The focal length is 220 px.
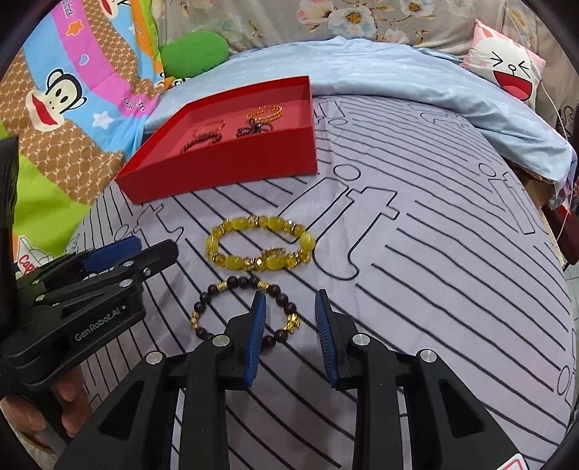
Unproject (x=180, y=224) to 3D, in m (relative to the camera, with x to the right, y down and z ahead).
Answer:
(-0.106, -0.019, 0.199)

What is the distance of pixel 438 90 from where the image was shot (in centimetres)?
27.1

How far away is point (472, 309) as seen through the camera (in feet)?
0.347

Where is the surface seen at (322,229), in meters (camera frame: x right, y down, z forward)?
(0.024, -0.011, 0.166)

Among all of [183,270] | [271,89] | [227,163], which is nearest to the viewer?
[183,270]

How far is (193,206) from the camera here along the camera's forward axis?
0.692 ft

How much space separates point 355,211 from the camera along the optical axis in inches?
6.69

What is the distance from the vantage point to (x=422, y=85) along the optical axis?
0.921 feet

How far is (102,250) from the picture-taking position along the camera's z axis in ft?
0.427

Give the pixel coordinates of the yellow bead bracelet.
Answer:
(258, 246)

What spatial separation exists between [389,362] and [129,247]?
197 mm

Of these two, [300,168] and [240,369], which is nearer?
[240,369]

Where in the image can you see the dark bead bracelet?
[246,311]

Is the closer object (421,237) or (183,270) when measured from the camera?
(421,237)

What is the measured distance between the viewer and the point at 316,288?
14.0cm

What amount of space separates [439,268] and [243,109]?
396 mm

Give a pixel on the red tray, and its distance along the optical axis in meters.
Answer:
(224, 170), 0.201 meters

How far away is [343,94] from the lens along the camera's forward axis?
12.81 inches

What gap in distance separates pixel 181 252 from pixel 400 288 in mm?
172

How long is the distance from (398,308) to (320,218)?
0.291 feet
